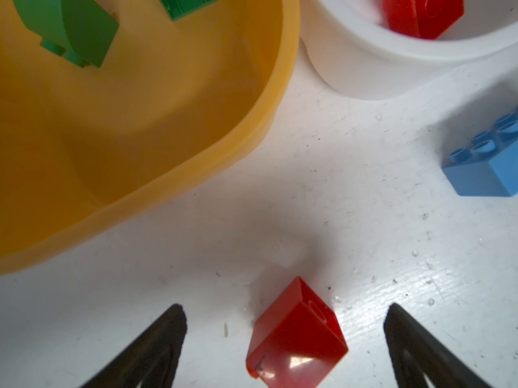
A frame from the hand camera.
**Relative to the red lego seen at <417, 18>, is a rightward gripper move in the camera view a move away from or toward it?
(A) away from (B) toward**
(B) toward

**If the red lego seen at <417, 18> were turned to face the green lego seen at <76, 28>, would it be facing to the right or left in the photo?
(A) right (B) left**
(B) left

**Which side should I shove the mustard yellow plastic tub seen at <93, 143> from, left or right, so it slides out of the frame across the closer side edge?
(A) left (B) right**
(B) right

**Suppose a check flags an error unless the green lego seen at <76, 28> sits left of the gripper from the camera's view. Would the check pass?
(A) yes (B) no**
(A) yes

